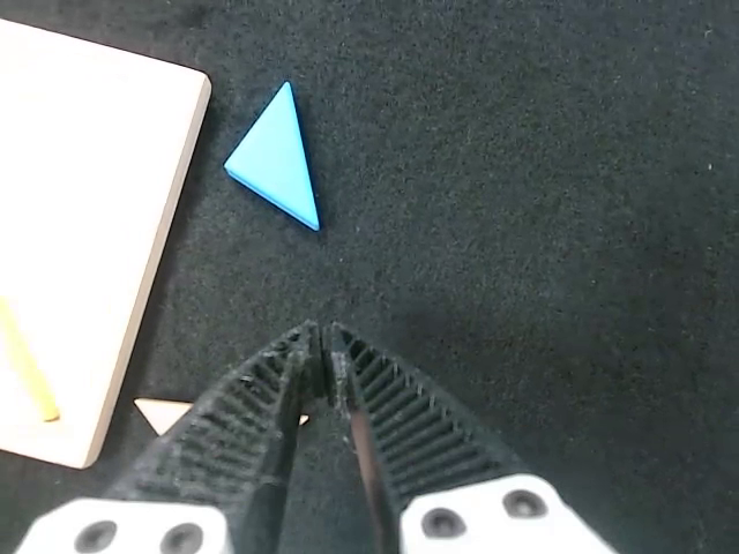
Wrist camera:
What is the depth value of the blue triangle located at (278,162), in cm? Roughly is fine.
16cm
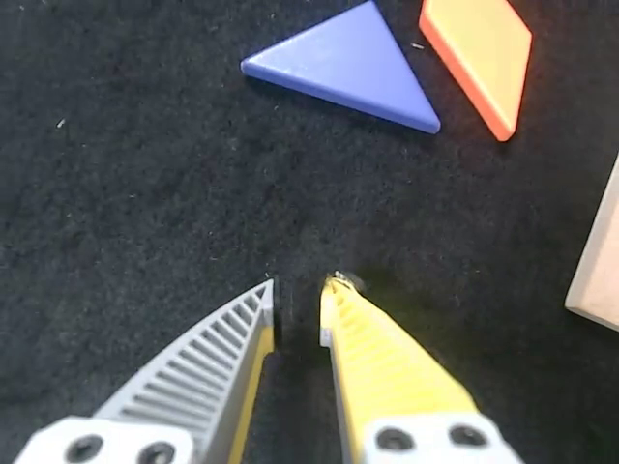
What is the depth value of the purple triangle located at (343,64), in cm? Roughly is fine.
14cm
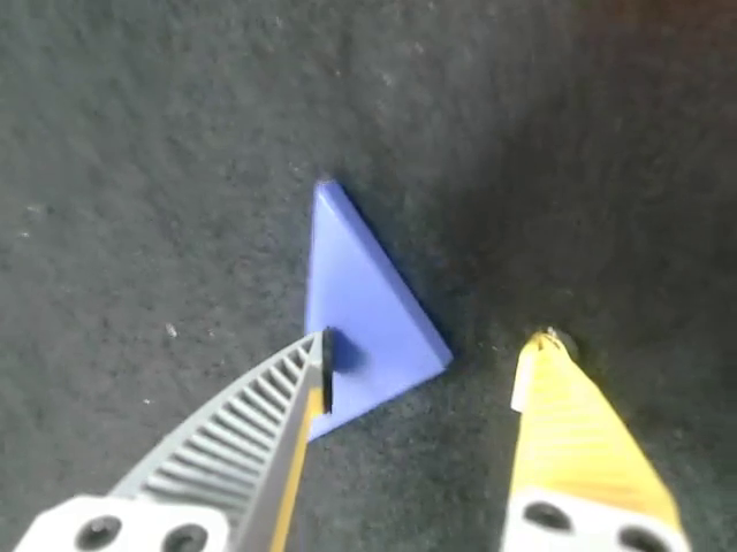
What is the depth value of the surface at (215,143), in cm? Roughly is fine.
12cm
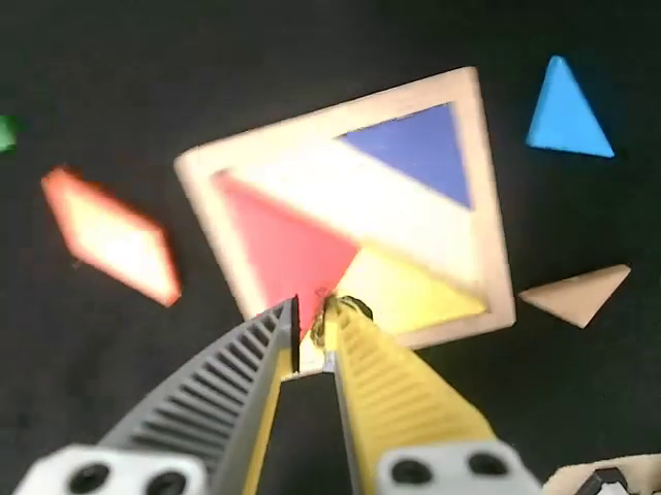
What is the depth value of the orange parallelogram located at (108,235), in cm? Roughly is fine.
20cm
